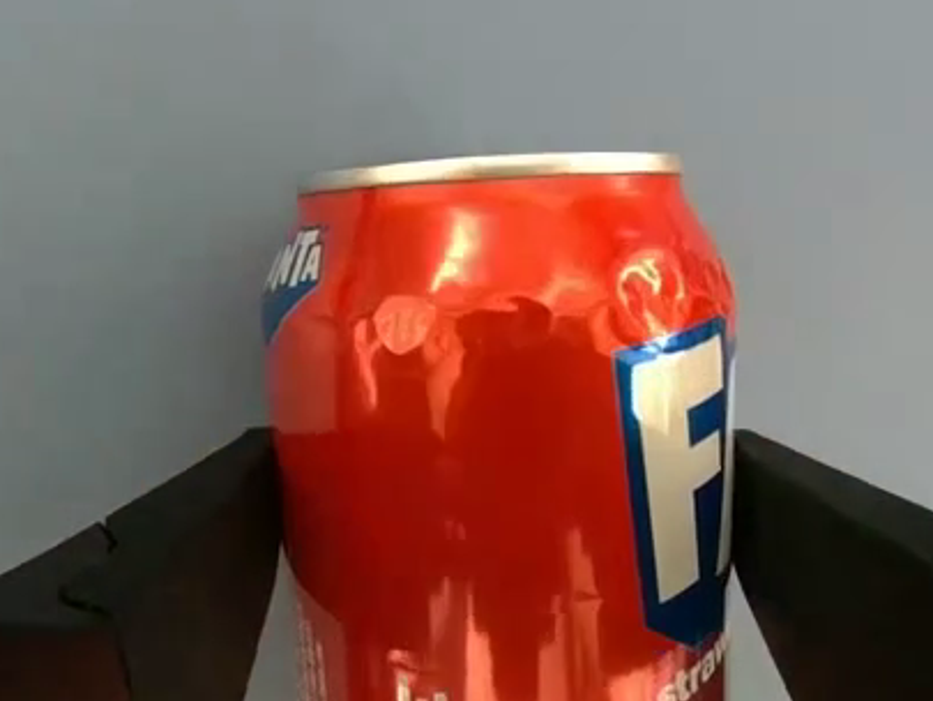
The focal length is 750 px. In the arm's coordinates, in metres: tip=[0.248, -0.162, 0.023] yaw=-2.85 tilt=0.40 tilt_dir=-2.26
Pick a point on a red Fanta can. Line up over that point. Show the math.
Red Fanta can: pixel (494, 455)
Going straight down, the gripper lands at: (501, 465)
Error right in the image ≈ -0.011 m
Error up in the image ≈ 0.009 m
Image right, in the arm's axes = (cos(yaw), sin(yaw)) = (cos(-2.85), sin(-2.85)) = (-0.958, -0.287)
Image up, in the arm's axes = (-sin(yaw), cos(yaw)) = (0.287, -0.958)
Move = error right × image right + error up × image up = -0.011 × (-0.958, -0.287) + 0.009 × (0.287, -0.958) = (0.013, -0.005) m
Goal = tip + move = (0.248, -0.162) + (0.013, -0.005) = (0.261, -0.167) m
Length of the move = √(0.013² + (-0.005)²) = 0.014 m
Lined up to begin with (within 0.02 m)? 0.014 < 0.02, so yes
